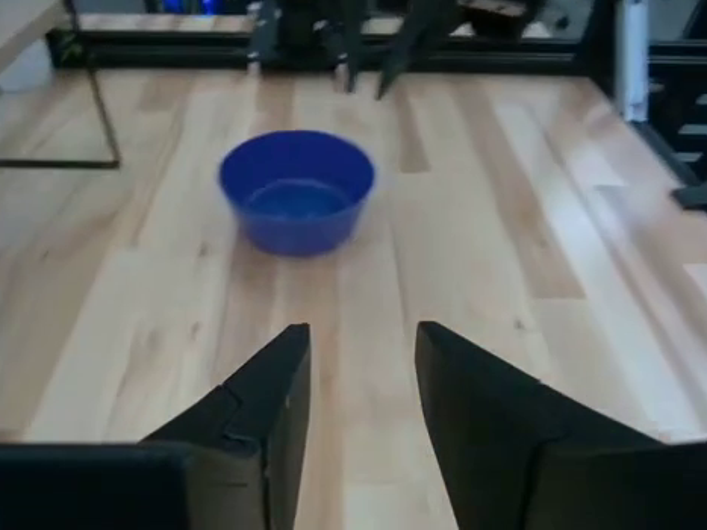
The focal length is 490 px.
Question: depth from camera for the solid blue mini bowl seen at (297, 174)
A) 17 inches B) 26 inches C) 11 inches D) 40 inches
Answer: A

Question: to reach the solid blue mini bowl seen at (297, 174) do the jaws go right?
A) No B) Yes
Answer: A

